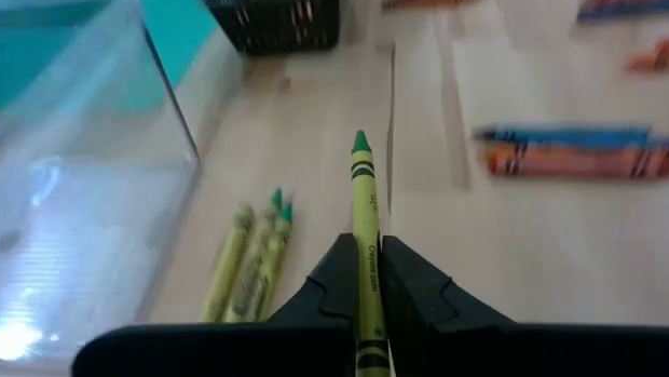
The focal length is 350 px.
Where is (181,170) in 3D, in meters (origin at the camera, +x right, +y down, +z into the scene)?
(-0.098, -0.012, 0.224)

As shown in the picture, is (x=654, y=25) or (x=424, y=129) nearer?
(x=424, y=129)

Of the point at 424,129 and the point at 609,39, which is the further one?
the point at 609,39

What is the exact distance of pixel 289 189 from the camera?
203 millimetres

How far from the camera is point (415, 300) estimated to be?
0.066 meters

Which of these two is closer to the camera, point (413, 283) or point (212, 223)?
point (413, 283)

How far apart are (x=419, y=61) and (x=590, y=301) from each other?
0.195m

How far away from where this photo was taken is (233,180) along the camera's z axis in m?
0.213

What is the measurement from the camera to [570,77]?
0.233 meters

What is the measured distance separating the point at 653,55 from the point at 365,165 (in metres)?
0.245

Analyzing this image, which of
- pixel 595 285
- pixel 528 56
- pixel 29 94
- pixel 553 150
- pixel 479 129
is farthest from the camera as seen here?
pixel 29 94

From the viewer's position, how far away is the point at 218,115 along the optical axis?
10.06 inches

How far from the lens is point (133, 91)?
29.1 centimetres

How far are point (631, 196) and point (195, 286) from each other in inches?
8.69

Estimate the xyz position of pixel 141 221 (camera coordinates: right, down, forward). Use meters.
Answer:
(-0.111, 0.019, 0.201)

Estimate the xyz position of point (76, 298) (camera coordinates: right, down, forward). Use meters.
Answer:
(-0.130, 0.055, 0.175)

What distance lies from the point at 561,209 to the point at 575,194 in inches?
0.50

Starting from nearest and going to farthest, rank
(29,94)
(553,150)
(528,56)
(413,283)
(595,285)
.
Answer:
(413,283) → (595,285) → (553,150) → (528,56) → (29,94)

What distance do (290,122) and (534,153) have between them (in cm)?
15.1

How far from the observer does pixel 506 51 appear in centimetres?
26.1

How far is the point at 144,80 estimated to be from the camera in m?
0.299

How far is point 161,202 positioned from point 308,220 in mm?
92

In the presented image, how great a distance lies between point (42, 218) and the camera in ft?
0.698
